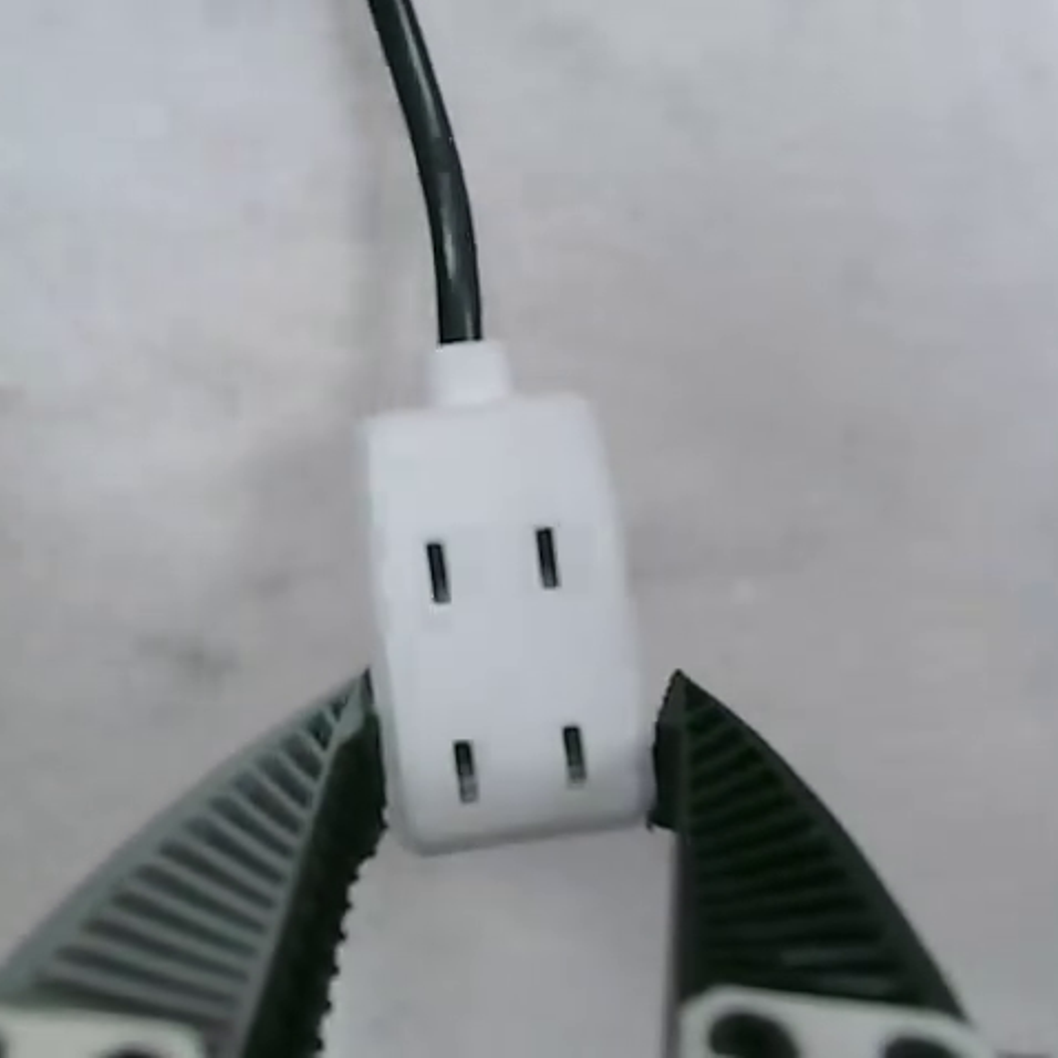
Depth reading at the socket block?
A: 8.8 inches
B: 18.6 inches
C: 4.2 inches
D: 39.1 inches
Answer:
C
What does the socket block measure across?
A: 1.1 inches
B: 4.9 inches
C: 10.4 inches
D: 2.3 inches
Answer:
A
